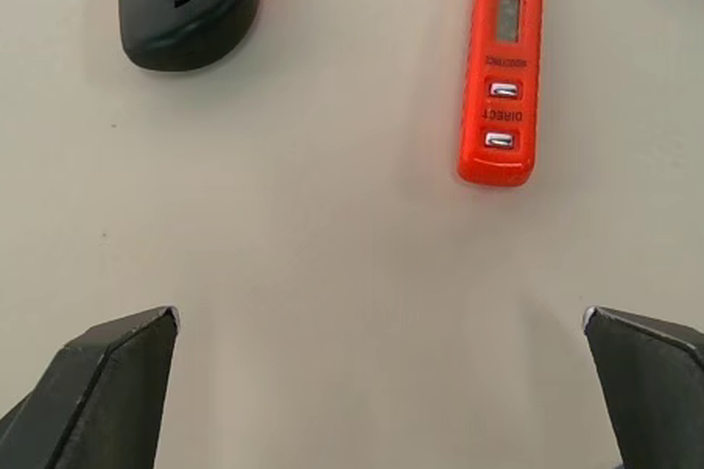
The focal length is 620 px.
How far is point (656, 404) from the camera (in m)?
0.082
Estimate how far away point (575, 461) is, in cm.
13.4
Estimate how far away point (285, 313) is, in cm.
14.5
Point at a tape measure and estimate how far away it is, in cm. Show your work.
Position in the image: (506, 39)
Edges: (470, 50), (539, 56)
Size in the image = √((539 − 470)² + (56 − 50)²) = 69 px
Physical size ≈ 1.6 cm
Depth = focal length × physical size ÷ size in the image = 620 × 1.6 ÷ 69 = 14.4 cm
